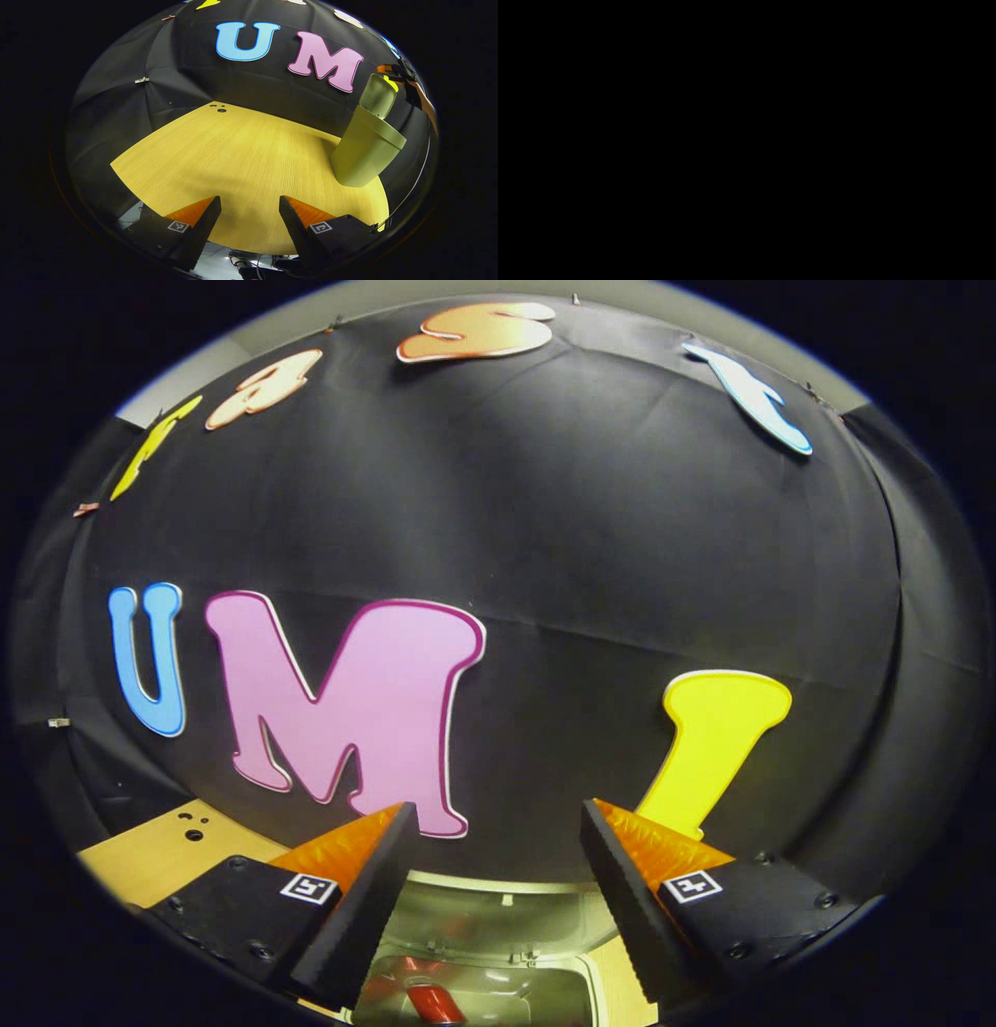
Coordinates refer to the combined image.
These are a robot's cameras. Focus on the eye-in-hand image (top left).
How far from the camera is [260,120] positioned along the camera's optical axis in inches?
25.94

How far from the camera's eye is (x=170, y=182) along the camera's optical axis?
261 millimetres

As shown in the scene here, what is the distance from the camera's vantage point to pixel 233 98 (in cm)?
70.8

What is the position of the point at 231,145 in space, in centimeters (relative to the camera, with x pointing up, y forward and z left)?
(-0.7, 44.0, 6.5)

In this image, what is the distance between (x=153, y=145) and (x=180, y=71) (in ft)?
1.91

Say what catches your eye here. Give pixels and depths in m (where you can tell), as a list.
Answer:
- table [241,163]: 0.376 m
- bin [365,151]

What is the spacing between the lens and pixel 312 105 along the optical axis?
1.907ft

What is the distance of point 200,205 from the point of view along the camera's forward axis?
11.9cm

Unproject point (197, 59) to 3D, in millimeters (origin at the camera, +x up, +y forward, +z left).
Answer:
(576, 534, 308)

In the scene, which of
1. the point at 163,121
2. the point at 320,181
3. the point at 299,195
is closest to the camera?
the point at 299,195

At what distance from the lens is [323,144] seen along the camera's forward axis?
22.96 inches

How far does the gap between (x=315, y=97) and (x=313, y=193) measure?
52.1cm

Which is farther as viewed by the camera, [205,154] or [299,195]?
[205,154]

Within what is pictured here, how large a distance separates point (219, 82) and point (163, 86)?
36.3cm

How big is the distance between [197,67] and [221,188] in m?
0.76

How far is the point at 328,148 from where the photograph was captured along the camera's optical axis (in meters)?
0.55

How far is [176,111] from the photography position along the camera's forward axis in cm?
71.2

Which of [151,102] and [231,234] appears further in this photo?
[151,102]
